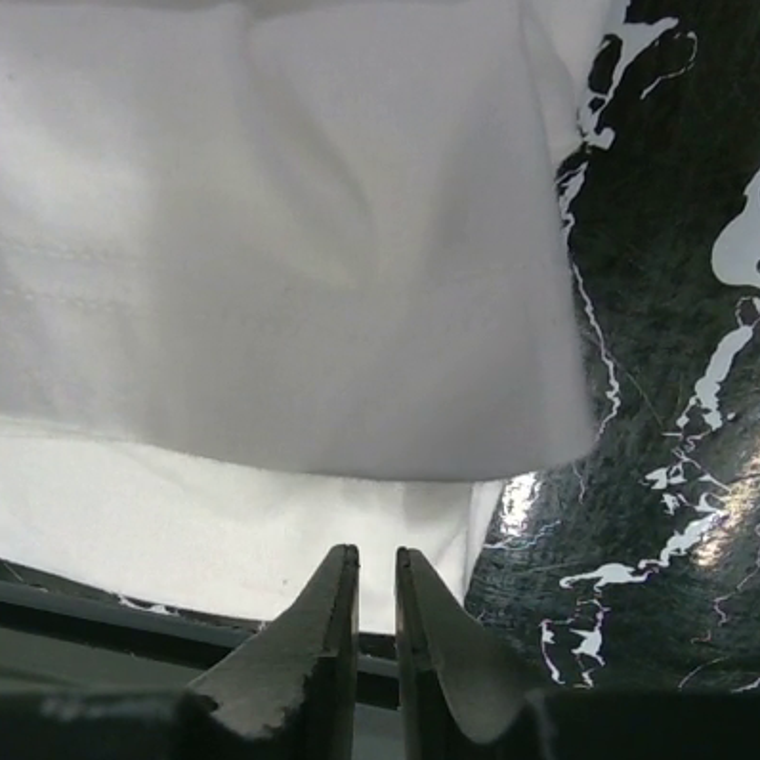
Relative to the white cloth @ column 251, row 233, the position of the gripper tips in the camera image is lower.
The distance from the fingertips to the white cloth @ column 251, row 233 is 6.9 centimetres.
